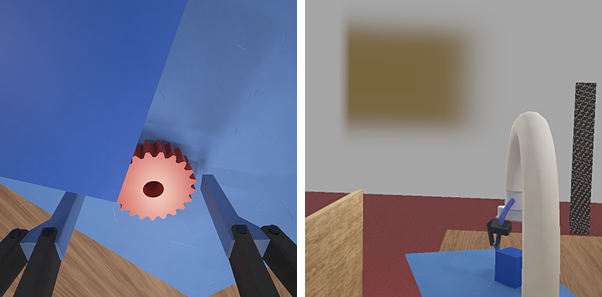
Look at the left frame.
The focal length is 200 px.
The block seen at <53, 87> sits 4 centimetres from the camera.
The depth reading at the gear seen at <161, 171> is 13 centimetres.
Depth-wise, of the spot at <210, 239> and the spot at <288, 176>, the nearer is the spot at <288, 176>.
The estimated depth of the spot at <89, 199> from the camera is 16 centimetres.
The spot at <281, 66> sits 12 centimetres from the camera.
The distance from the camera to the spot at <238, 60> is 11 centimetres.
